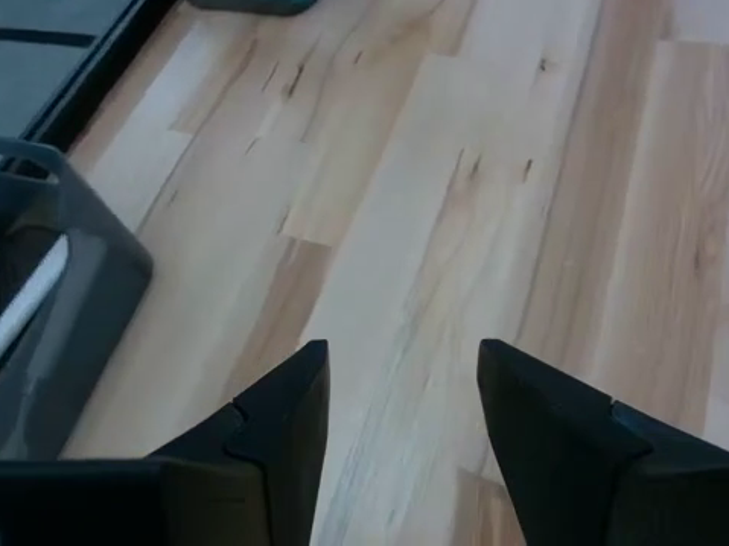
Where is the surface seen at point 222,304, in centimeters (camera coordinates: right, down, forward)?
(-7.6, 1.7, 26.2)

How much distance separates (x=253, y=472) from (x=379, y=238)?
8.30 inches

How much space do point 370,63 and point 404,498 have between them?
0.851 ft

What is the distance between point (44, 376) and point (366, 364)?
14.8 centimetres

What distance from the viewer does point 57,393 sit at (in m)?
0.23

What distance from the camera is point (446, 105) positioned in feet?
0.96

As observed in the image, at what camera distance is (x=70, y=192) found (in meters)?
0.22

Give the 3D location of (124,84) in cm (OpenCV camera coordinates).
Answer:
(-18.0, -14.1, 36.4)

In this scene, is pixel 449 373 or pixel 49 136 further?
pixel 49 136

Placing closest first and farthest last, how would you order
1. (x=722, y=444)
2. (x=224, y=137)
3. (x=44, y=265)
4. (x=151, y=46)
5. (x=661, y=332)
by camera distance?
(x=722, y=444) < (x=661, y=332) < (x=44, y=265) < (x=224, y=137) < (x=151, y=46)

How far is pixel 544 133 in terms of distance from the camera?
270mm

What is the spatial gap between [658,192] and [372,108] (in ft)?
0.54

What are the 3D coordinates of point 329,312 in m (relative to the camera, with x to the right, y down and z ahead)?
(-0.018, 0.020, 0.247)

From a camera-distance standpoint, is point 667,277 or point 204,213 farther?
point 204,213

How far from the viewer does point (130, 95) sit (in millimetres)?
358

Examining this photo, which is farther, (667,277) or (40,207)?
(40,207)

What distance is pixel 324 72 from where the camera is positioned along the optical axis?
0.33 meters

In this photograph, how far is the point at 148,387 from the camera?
0.25 m

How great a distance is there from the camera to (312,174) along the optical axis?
0.952 feet

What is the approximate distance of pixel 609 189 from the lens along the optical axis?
0.808 ft

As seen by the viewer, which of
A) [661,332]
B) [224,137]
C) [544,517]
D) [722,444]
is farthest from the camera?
[224,137]

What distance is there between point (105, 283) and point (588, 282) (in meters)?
0.23

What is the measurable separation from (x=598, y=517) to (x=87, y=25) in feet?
7.88
